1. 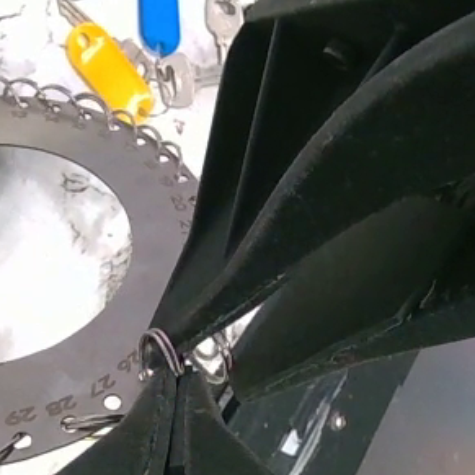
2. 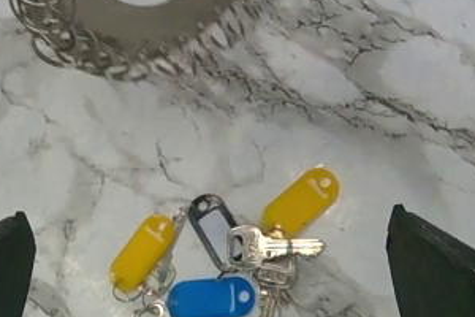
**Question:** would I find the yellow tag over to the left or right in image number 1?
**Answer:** left

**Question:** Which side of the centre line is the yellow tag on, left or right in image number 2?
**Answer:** right

